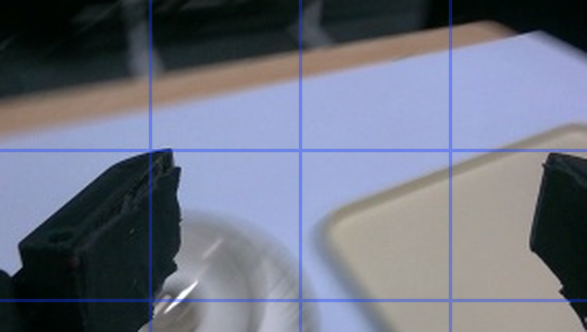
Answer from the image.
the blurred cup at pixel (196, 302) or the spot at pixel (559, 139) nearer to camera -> The blurred cup at pixel (196, 302) is closest.
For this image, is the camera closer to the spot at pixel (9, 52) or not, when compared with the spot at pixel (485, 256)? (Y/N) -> N
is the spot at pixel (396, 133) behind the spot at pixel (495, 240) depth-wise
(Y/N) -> Y
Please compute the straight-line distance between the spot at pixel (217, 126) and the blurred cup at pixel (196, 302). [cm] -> About 22 centimetres.
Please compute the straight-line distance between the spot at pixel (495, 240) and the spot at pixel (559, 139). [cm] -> Roughly 20 centimetres in a straight line.
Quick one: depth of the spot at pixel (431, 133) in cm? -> The spot at pixel (431, 133) sits about 49 centimetres away.
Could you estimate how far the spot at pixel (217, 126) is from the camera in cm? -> Approximately 47 centimetres.
